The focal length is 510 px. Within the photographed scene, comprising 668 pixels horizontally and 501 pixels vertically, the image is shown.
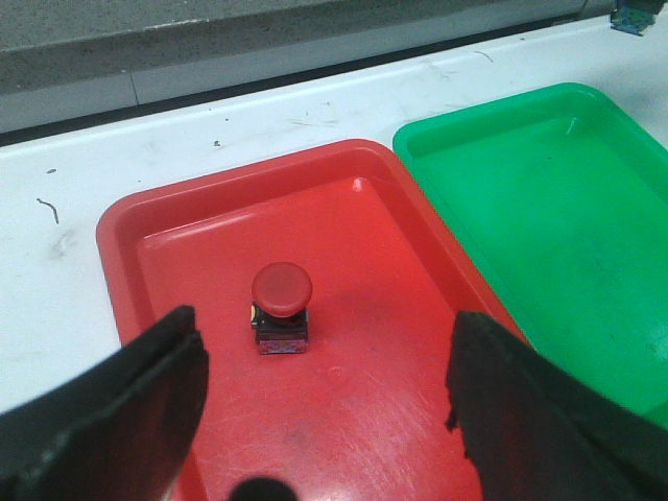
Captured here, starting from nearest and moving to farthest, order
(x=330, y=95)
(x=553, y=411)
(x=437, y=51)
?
1. (x=553, y=411)
2. (x=330, y=95)
3. (x=437, y=51)

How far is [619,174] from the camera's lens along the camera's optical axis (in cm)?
52.0

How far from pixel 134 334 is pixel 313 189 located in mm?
202

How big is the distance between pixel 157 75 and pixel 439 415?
1.280ft

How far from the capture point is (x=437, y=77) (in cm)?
59.8

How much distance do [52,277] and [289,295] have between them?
0.206 metres

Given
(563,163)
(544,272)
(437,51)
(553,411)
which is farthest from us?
(437,51)

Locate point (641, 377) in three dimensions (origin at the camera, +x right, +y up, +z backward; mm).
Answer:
(231, -113, -388)

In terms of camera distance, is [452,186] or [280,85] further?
[280,85]

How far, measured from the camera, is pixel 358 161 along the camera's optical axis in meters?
0.478

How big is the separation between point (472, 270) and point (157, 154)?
1.005 ft

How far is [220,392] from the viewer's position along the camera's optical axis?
355 mm

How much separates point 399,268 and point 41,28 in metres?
0.359

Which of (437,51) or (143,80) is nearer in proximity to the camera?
(143,80)

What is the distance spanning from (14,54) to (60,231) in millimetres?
145

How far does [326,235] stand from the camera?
17.49 inches

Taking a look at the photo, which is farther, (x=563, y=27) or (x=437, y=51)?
(x=563, y=27)

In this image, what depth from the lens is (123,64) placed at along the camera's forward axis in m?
0.460

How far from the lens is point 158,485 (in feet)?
0.294

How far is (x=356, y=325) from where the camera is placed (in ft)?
1.295

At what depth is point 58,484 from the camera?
61 mm

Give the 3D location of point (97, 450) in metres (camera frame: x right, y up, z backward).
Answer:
(-0.032, -0.030, -0.069)

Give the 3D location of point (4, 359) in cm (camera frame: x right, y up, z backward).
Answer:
(-22.9, -9.2, -35.8)
